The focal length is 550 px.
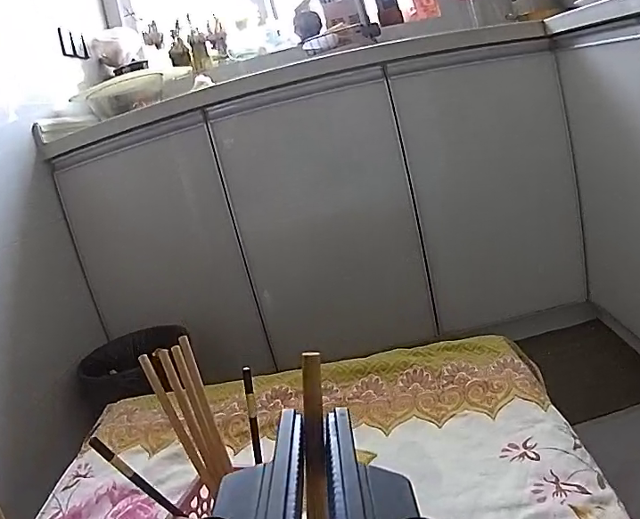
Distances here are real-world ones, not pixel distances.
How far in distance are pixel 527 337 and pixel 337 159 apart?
0.657m

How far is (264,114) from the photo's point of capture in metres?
1.163

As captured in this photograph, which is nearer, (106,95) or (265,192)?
(265,192)

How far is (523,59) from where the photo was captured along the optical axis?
112.5 cm

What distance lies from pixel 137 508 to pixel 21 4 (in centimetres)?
123.8

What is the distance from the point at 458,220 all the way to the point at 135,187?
74.0cm

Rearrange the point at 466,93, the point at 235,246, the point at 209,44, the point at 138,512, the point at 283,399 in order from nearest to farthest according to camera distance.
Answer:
the point at 138,512, the point at 283,399, the point at 466,93, the point at 235,246, the point at 209,44

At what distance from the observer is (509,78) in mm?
1137

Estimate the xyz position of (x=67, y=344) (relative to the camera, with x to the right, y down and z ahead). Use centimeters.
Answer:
(-55.5, 18.0, 111.0)

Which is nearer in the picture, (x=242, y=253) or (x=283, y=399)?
(x=283, y=399)

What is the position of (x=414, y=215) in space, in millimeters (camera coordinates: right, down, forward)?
(213, -99, 1224)

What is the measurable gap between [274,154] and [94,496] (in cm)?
81.4

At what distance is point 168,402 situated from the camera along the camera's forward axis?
0.444 meters

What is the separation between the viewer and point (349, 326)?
1296 mm

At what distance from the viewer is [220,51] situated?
1688 millimetres

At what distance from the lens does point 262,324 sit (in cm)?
129.2

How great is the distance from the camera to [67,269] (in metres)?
1.186
